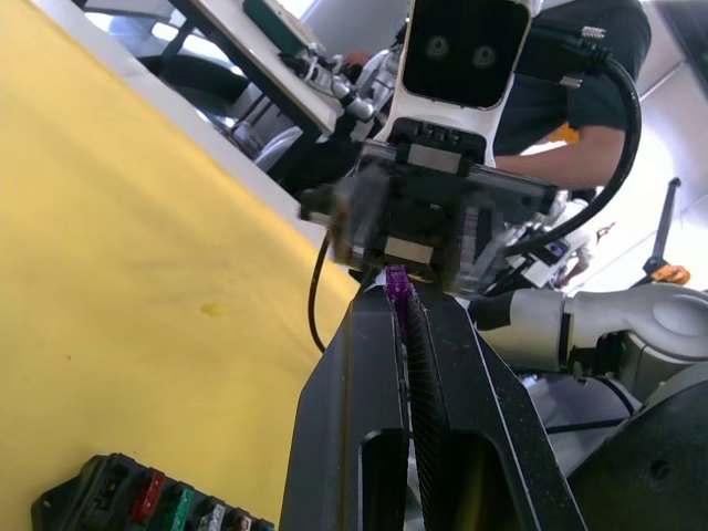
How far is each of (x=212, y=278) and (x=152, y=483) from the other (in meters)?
0.210

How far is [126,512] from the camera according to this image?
17.4 centimetres

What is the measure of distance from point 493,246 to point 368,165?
0.187 feet

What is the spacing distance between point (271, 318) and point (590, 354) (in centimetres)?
27.0

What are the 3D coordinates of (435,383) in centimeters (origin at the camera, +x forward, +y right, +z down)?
(6.4, 1.2, 1.7)

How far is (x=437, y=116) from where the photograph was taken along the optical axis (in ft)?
0.594

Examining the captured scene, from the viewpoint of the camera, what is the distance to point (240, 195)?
560 mm

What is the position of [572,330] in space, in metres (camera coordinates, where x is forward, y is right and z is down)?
(0.352, 0.180, 0.053)

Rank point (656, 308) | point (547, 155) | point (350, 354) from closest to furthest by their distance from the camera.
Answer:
point (350, 354) < point (656, 308) < point (547, 155)

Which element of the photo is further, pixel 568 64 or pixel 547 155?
pixel 547 155

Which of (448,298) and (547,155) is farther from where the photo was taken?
(547,155)

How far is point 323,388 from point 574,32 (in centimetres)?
16.9

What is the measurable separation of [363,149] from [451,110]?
4.2cm

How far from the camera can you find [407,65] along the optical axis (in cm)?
17.5

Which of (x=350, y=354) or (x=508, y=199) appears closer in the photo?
(x=350, y=354)

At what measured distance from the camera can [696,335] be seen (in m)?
0.298

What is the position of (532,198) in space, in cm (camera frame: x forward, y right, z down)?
(16.9, 7.0, -2.6)

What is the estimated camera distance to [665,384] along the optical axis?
293 mm

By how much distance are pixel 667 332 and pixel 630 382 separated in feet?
0.162

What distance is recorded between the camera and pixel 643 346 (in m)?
0.313

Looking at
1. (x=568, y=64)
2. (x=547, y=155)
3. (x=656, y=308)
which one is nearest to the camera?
(x=568, y=64)

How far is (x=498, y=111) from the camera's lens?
18.0 cm

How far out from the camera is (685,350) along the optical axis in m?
0.296
